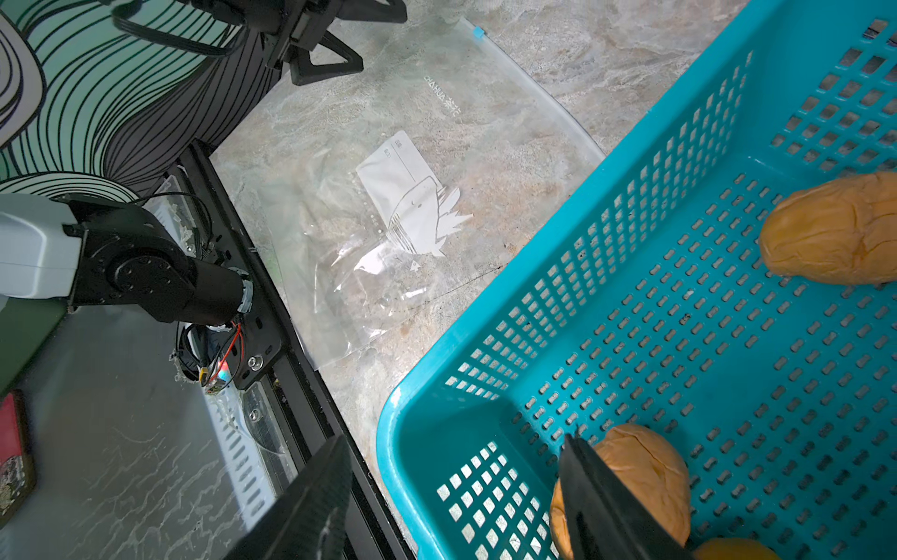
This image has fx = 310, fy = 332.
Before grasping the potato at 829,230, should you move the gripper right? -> Yep
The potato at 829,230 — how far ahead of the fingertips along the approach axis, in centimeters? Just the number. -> 11.0
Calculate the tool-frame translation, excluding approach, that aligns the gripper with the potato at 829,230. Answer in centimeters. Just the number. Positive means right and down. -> 21.1, -3.0
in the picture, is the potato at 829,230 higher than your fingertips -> Yep
